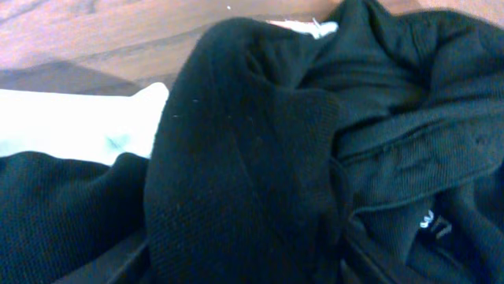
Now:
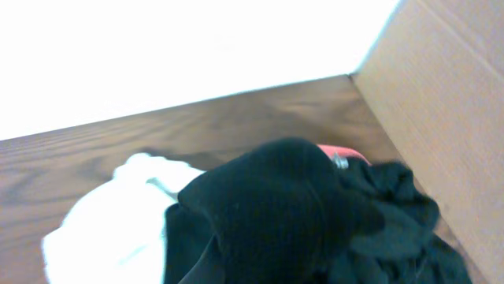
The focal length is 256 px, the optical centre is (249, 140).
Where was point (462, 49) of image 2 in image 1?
out of view
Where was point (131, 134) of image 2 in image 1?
out of view
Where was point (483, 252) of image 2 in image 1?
out of view
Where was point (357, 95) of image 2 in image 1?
out of view
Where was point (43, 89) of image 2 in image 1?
out of view
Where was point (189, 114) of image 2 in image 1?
out of view
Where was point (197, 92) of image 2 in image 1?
out of view
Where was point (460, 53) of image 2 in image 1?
out of view
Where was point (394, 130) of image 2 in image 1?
out of view
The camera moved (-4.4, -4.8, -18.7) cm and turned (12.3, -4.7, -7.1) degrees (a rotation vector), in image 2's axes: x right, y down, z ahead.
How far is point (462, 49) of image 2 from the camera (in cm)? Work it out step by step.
In image 1: out of view, so can't triangulate
Depth ≈ 29.9 cm
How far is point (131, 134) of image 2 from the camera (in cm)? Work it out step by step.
In image 1: out of view, so can't triangulate
Depth ≈ 38.3 cm
